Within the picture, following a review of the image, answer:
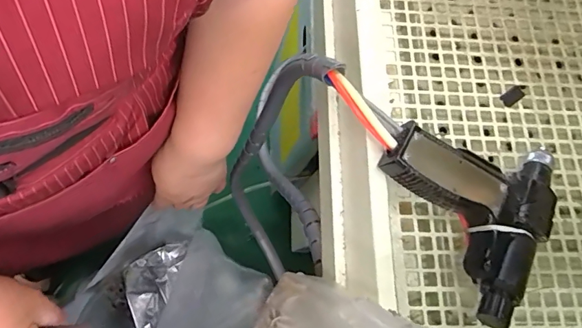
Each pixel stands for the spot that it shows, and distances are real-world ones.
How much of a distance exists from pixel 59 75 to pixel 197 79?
195 millimetres

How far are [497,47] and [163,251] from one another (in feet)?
1.898

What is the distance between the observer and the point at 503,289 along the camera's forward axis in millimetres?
308

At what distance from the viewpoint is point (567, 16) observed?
436mm

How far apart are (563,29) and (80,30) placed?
0.448 m

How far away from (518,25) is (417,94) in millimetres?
128

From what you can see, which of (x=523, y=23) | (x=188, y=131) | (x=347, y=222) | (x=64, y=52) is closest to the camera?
(x=64, y=52)

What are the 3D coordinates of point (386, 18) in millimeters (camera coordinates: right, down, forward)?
(88, -135, 404)

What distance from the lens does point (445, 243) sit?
356mm

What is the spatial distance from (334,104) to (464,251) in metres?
0.153

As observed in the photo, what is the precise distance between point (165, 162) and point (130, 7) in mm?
285

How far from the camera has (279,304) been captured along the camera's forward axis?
1.147 feet

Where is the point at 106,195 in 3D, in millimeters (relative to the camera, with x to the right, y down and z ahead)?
(-178, 30, 404)

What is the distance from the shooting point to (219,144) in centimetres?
39.6

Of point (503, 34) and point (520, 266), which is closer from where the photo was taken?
point (520, 266)

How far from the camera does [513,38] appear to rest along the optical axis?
1.358ft

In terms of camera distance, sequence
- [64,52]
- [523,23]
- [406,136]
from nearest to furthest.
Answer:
1. [64,52]
2. [406,136]
3. [523,23]

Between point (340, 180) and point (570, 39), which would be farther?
point (570, 39)

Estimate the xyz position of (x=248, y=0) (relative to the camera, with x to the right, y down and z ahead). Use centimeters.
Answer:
(-2.9, -11.1, 28.6)

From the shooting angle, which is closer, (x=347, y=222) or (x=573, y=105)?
(x=347, y=222)

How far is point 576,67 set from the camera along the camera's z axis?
1.369 ft

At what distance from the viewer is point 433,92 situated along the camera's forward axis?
38.8 cm

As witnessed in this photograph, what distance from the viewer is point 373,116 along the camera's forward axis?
31.1 cm
